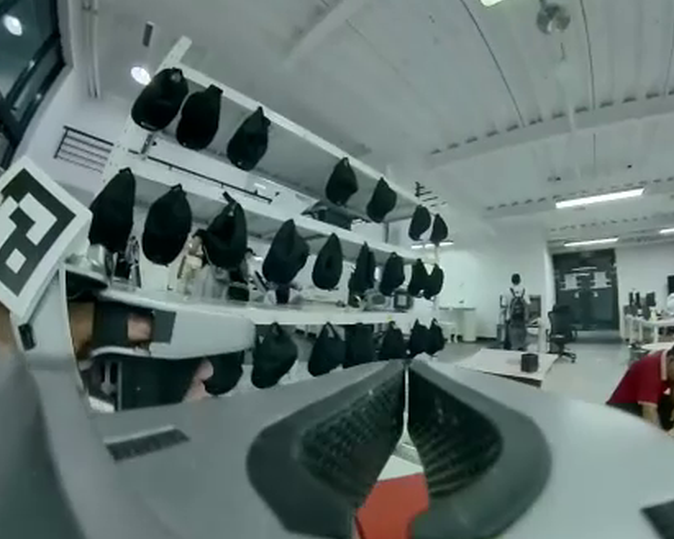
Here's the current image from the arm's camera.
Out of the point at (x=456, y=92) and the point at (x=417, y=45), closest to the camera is the point at (x=417, y=45).
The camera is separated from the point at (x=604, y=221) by 287 cm.
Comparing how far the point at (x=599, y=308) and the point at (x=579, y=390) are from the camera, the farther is the point at (x=599, y=308).
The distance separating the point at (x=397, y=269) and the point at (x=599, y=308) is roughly 492 cm.
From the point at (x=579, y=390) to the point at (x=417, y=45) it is 404 cm.
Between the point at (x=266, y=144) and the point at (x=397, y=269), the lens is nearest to the point at (x=266, y=144).
